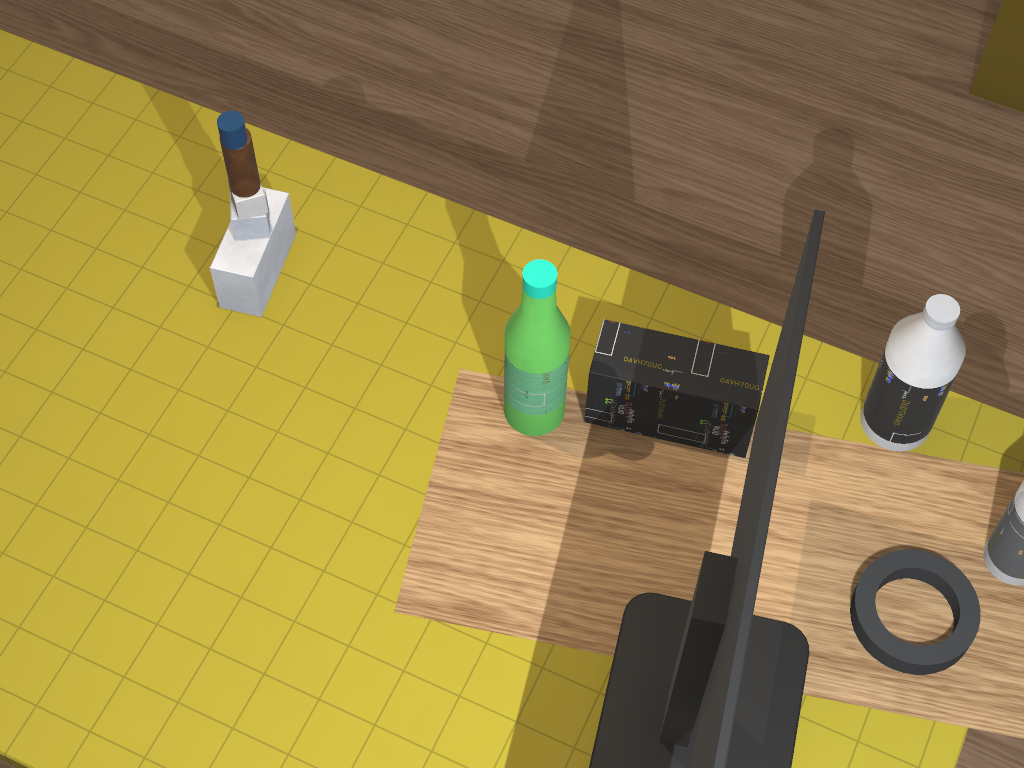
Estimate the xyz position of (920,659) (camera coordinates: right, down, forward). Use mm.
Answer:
(362, 244, 1437)

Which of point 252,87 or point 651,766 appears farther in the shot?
point 252,87

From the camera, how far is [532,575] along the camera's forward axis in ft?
4.93

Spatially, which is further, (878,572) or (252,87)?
(252,87)

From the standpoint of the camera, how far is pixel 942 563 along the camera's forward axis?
4.876 ft

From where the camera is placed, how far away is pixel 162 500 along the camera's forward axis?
5.051 ft

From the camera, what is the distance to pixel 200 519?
5.018 ft

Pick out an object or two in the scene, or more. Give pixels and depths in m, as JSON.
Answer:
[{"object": "cylinder", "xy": [242, 169], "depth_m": 1.521}, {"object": "box", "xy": [675, 388], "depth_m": 1.500}]

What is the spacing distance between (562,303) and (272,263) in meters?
0.30

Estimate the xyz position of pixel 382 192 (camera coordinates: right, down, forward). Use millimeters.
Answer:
(-138, -205, 1734)

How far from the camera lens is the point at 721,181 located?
2678 millimetres

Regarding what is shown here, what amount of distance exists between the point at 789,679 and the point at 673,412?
0.27 meters

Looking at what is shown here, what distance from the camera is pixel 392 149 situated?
2707mm

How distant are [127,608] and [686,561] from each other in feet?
1.69

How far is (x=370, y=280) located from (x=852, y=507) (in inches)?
21.13

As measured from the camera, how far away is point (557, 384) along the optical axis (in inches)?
59.49

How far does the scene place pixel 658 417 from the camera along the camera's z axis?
1545 mm

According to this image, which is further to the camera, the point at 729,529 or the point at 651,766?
the point at 729,529
